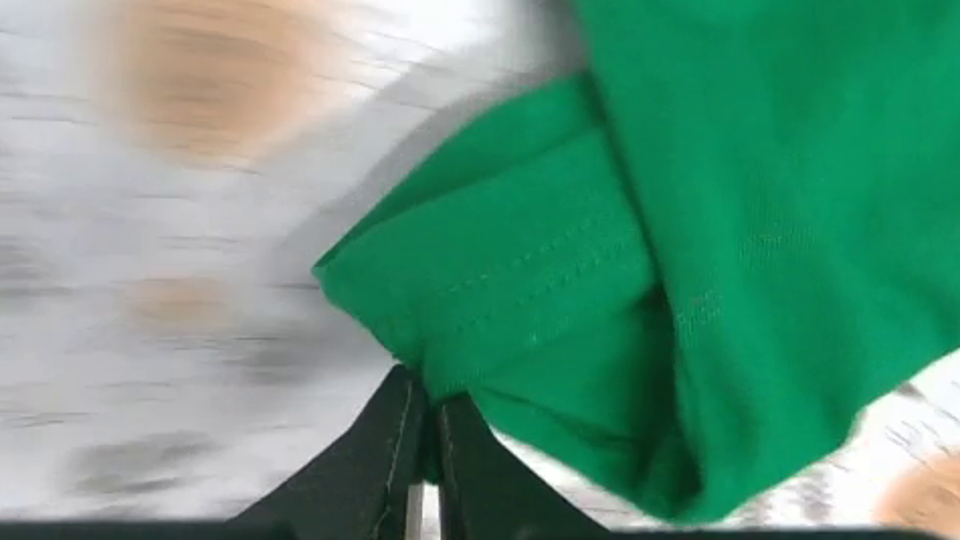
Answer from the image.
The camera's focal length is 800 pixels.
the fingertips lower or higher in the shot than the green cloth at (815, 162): Lower.
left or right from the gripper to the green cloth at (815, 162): Right.
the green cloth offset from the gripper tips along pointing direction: 4.5 cm.
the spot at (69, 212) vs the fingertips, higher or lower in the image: Higher.
